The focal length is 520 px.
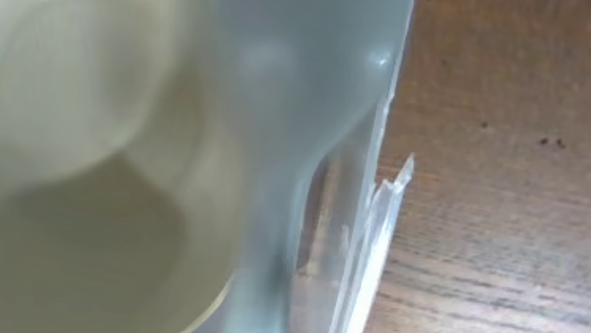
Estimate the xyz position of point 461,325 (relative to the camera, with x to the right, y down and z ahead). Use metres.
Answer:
(0.082, 0.080, 0.266)

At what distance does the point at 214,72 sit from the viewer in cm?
21.1

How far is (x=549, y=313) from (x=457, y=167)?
87 millimetres

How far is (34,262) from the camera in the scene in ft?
0.686

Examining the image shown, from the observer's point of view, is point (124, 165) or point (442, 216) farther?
point (442, 216)

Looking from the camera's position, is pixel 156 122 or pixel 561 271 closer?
pixel 156 122

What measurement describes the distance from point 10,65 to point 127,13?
0.063 metres

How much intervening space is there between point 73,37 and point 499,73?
18.1 centimetres

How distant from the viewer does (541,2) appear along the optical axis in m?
0.219

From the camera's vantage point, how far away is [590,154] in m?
0.236

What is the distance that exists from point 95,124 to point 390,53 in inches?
5.20

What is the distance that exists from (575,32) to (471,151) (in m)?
0.061

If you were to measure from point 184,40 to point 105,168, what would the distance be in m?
0.071

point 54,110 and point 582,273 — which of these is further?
point 582,273

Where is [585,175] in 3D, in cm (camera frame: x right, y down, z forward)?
(12.4, 0.4, 23.8)

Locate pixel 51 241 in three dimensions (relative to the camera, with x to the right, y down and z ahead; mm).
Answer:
(-110, 34, 219)

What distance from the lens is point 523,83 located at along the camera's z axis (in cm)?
22.9

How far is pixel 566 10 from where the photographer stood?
0.719 ft

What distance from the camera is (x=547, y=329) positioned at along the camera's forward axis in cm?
26.2

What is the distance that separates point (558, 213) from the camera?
244 millimetres

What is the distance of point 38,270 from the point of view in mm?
206
